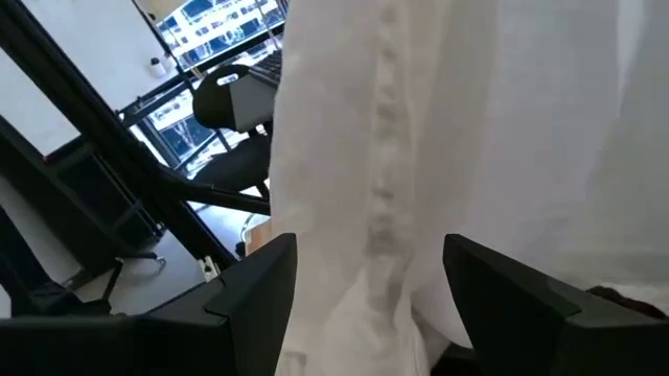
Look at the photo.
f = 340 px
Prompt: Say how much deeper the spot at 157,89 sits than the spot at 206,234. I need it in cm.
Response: 223

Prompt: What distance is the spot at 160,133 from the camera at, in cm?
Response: 297

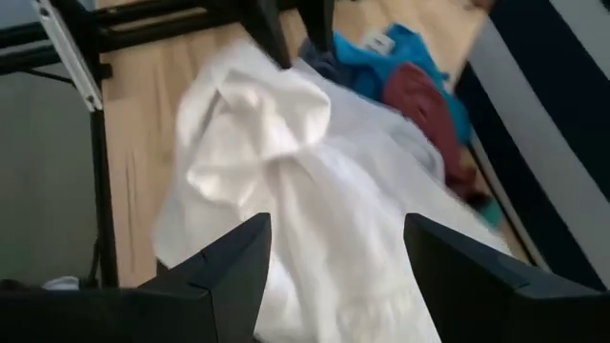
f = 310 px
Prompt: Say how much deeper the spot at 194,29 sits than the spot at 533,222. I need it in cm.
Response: 15

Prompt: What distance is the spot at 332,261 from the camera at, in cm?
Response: 21

